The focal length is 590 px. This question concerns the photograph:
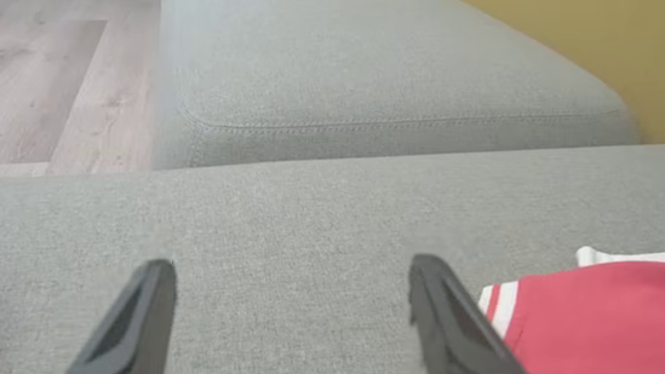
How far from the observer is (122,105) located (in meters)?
1.516

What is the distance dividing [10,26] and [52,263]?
216.9cm

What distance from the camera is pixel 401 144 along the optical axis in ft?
2.095

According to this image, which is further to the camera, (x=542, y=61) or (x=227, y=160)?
(x=542, y=61)

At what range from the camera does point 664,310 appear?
243 millimetres

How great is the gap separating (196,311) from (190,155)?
35.7 centimetres

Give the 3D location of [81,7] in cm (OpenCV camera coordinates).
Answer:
(-105.0, -75.1, 244.1)

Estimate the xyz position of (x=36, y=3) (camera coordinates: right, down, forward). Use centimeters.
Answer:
(-126.4, -79.0, 247.7)

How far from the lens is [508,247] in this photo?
346 mm

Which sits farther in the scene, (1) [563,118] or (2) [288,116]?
(1) [563,118]

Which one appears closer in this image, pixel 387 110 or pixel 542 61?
pixel 387 110

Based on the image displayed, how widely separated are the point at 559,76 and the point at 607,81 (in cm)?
12.9

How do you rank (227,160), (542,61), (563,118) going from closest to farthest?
(227,160)
(563,118)
(542,61)

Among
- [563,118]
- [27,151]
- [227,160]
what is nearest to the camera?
[227,160]

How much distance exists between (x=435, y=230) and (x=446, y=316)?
0.897 ft

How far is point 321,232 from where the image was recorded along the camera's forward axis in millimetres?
352

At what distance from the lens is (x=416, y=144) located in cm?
64.3

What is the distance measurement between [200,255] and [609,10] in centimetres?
73.0

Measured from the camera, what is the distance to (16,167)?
117.4 cm

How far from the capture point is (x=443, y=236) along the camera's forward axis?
35.3 centimetres

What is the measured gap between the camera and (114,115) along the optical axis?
4.775ft

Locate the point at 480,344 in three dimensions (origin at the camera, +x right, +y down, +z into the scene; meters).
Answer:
(0.021, 0.022, 0.084)

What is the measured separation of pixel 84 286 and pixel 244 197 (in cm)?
12.7
